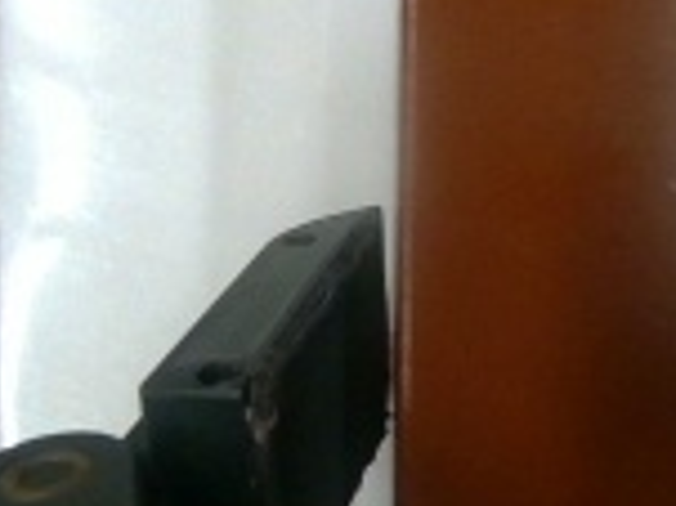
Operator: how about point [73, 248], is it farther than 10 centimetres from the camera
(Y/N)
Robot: Y
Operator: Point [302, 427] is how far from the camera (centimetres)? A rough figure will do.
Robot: 7 centimetres
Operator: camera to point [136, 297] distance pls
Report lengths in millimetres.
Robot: 136 millimetres
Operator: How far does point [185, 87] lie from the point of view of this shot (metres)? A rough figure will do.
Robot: 0.13 metres
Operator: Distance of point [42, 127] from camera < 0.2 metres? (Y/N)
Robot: Y
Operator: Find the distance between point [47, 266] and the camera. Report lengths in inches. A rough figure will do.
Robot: 5 inches
